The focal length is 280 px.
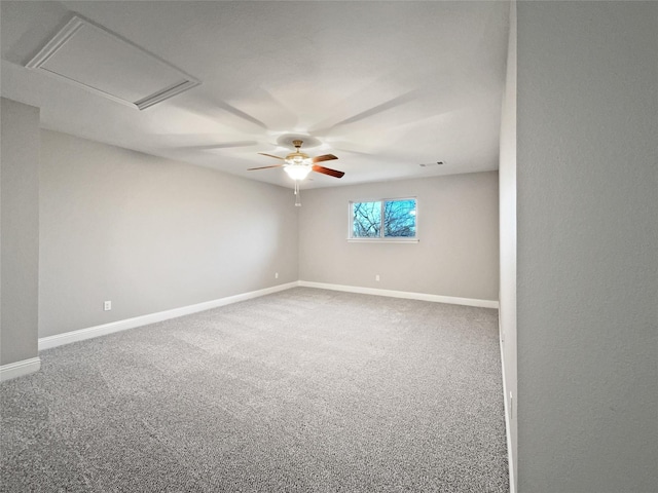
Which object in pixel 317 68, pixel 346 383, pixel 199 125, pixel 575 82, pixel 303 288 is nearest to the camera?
pixel 575 82

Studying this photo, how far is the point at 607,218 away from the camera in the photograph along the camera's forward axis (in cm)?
99

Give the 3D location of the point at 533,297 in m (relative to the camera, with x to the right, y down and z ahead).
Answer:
(0.79, 0.20, 1.07)

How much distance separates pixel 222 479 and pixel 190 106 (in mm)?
2686

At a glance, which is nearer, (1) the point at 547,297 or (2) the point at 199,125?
(1) the point at 547,297

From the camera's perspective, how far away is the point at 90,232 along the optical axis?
3363 mm

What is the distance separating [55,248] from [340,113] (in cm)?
344

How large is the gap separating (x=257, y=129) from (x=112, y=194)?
2171mm

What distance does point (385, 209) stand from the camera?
232 inches

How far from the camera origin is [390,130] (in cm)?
294

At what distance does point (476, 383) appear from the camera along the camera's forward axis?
2314mm

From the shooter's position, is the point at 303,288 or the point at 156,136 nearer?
the point at 156,136

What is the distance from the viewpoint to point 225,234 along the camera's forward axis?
503 cm

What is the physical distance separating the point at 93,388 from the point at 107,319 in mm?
1610

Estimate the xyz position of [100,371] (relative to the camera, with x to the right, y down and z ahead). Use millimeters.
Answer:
(-2077, 1134, 2514)

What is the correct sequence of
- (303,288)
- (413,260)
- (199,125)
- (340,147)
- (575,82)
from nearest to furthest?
(575,82) → (199,125) → (340,147) → (413,260) → (303,288)

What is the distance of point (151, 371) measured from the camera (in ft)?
8.25

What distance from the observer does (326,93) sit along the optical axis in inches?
85.6

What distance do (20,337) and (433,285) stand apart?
5.51 m

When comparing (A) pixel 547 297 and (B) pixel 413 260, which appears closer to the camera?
(A) pixel 547 297

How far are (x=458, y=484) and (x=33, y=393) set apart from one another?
3.04m

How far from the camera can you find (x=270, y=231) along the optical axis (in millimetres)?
6039

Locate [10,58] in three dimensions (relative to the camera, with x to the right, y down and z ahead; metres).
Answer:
(-2.06, -1.22, 1.79)
